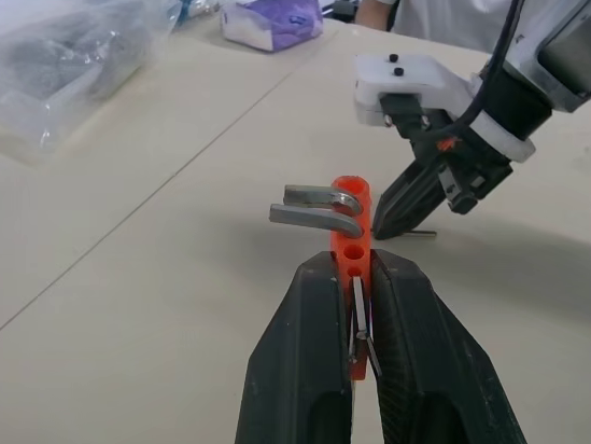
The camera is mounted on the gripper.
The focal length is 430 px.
Q: How far back from the lens is the hex key holder at 350,252?
A: ~94 mm
Q: Let me know the depth of point 411,365.
A: ~60 mm
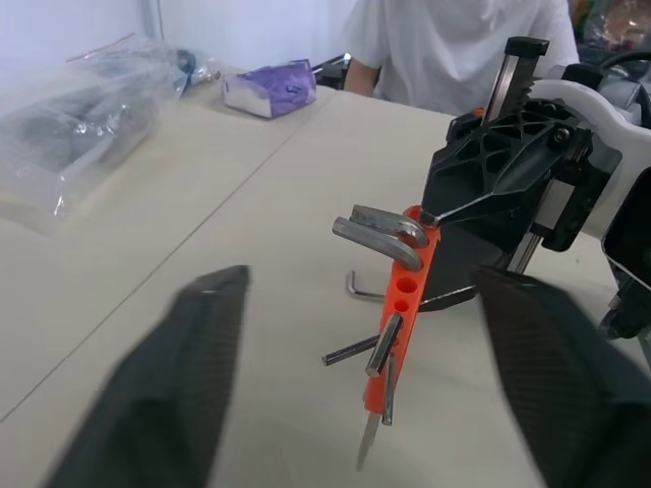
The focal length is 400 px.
Q: How far back from the lens is the holder at 403,305?
A: ~99 mm
Q: Let me know the depth of point 108,312.
A: ~270 mm
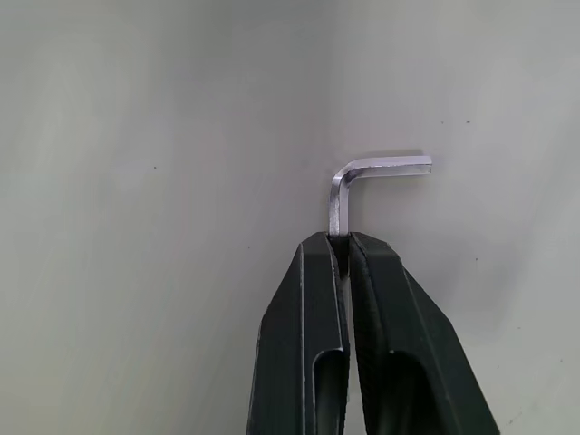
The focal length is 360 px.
Q: How far back from the lens is the loose hex key at 390,167?
A: ~101 mm
Q: Let me know the depth of point 403,17.
A: ~100 mm
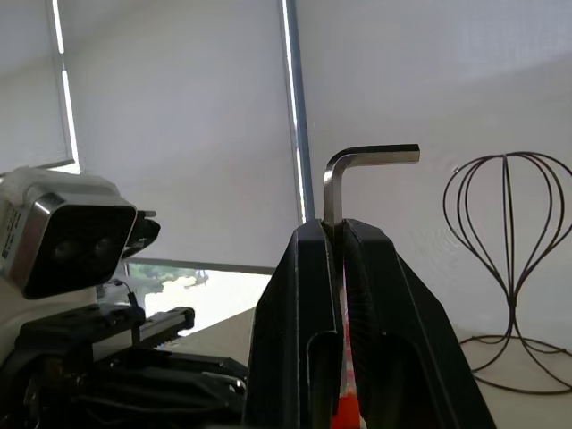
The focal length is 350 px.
Q: How far back from the lens is the loose hex key at 339,189?
A: ~97 mm
Q: Let me know the depth of point 490,252.
A: ~534 mm
